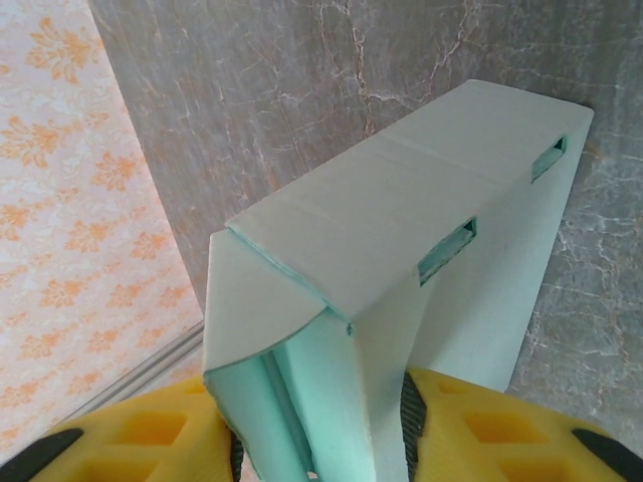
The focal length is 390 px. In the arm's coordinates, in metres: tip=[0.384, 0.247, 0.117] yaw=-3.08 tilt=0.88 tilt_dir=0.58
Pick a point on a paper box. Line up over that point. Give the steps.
Paper box: pixel (400, 256)
Where the gripper would land: (327, 385)
Offset right in the picture ≈ 0.001 m
Offset up in the picture ≈ 0.034 m
Picture right, in the arm's axes = (cos(yaw), sin(yaw)) = (cos(-3.08), sin(-3.08)) = (-0.998, -0.062)
Picture up, in the arm's axes = (-sin(yaw), cos(yaw)) = (0.062, -0.998)
Move = offset right × picture right + offset up × picture up = 0.001 × (-0.998, -0.062) + 0.034 × (0.062, -0.998) = (0.001, -0.034) m
New position = tip + move = (0.384, 0.247) + (0.001, -0.034) = (0.385, 0.213) m
Length of the move = √(0.001² + (-0.034)²) = 0.034 m
Lined up before moving (within 0.02 m)? 0.034 ≥ 0.02, so no
